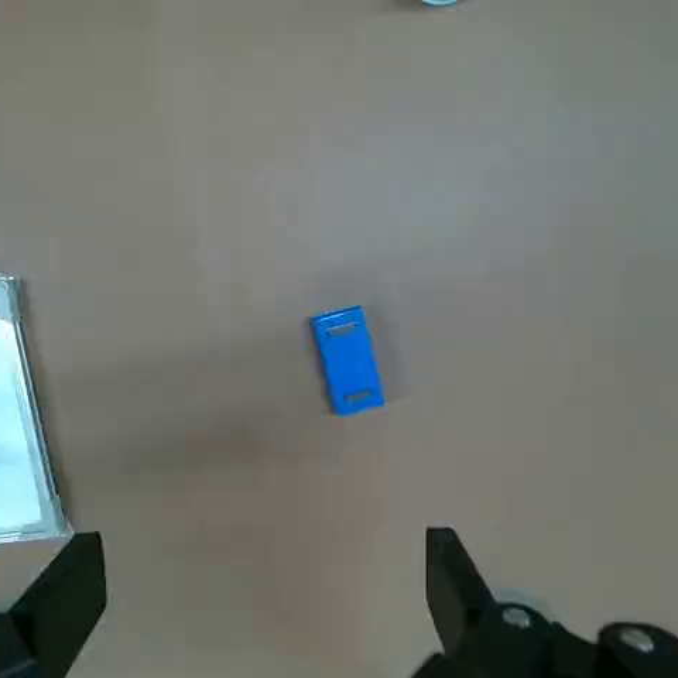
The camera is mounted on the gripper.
The horizontal offset in the image from the tool tip to the chunky bright-blue rectangular eraser is 4.9cm to the right.
On the wrist cam picture, the chunky bright-blue rectangular eraser is away from where the fingers aim, vertically, by 1.7cm up.
The approach-axis offset between the TCP and the chunky bright-blue rectangular eraser is 41.5cm.
